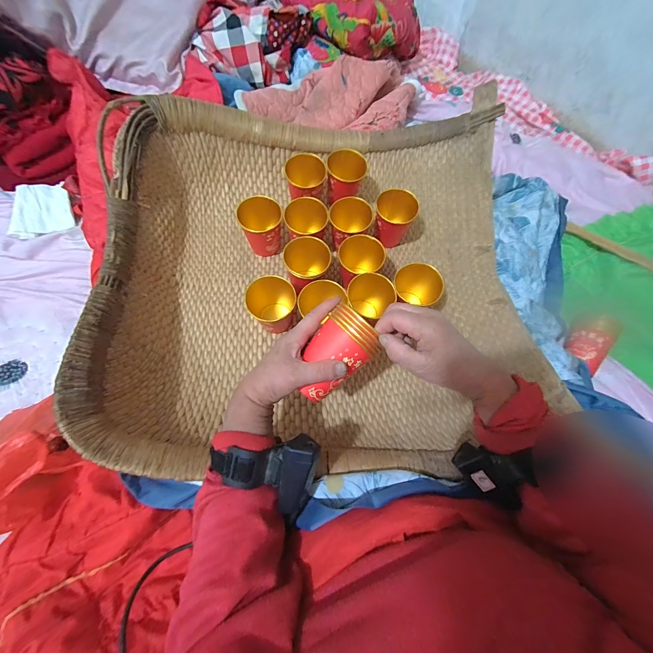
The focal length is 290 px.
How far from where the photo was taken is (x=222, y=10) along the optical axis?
752 mm

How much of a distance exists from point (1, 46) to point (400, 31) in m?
0.961

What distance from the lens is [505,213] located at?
2.328 ft

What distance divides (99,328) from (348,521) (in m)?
0.355

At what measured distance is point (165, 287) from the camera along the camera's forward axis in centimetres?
47.2

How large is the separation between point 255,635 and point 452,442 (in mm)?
301

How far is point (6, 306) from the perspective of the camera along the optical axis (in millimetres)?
582

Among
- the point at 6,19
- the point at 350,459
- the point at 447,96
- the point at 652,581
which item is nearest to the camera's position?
the point at 652,581

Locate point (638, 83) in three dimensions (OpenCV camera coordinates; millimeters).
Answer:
(827, -642, 773)

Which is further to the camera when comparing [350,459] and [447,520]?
[350,459]

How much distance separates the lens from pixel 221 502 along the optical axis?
0.265 m

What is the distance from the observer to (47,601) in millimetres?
345

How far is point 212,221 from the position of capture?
0.546 m

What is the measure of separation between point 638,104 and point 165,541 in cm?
144.9

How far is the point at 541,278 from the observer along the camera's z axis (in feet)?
2.087

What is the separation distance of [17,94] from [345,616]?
1.054 meters

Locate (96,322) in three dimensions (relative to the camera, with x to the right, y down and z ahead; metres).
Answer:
(-0.271, -0.004, 0.344)

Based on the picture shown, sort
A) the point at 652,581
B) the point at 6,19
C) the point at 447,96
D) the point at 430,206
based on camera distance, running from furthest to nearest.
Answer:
the point at 447,96, the point at 6,19, the point at 430,206, the point at 652,581

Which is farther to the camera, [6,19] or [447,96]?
[447,96]

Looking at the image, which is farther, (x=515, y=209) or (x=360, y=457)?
(x=515, y=209)

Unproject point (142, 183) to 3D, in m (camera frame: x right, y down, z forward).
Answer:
(-0.286, -0.223, 0.455)

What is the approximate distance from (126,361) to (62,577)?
0.269 m

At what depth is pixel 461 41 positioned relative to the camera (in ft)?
3.454
